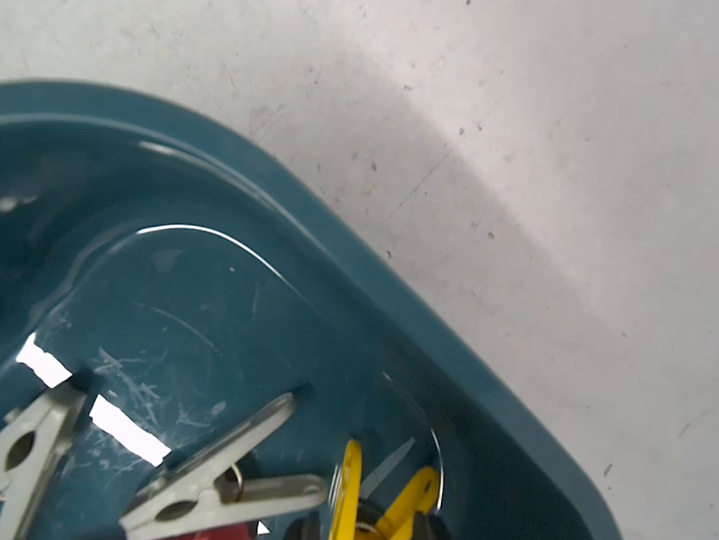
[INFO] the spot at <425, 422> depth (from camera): 14.3 centimeters
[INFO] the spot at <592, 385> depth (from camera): 15.3 centimeters
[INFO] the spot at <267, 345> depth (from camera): 13.3 centimeters
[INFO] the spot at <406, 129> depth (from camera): 13.6 centimeters
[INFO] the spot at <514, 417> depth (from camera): 7.8 centimeters
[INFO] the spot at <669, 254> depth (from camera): 15.3 centimeters
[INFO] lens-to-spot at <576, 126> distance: 14.5 centimeters
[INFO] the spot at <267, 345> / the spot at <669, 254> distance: 13.9 centimeters
